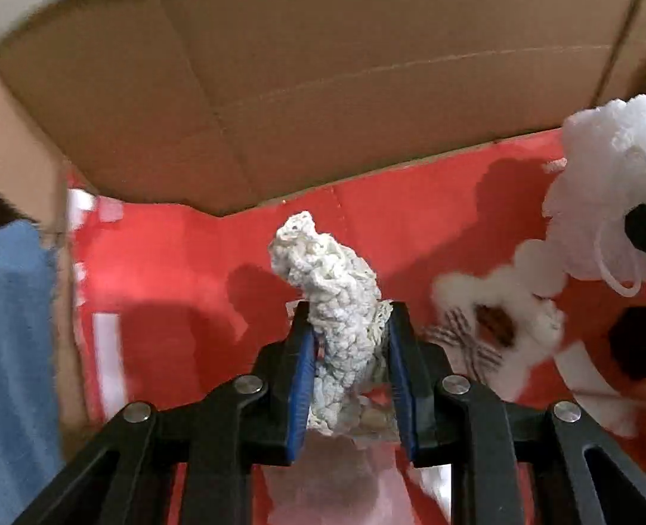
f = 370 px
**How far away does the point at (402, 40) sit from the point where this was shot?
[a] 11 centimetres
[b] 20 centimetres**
[a]

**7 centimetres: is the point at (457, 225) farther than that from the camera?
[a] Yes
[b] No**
[a]

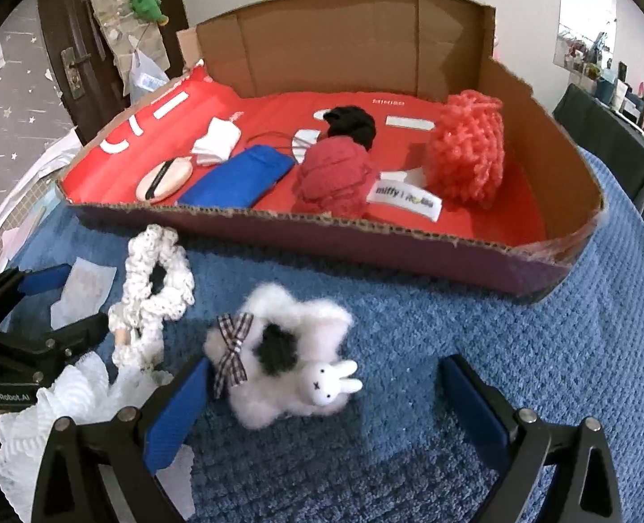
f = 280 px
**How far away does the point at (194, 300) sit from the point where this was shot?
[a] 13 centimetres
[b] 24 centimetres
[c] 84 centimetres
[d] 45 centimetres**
[a]

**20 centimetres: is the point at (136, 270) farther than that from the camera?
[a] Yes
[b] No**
[b]

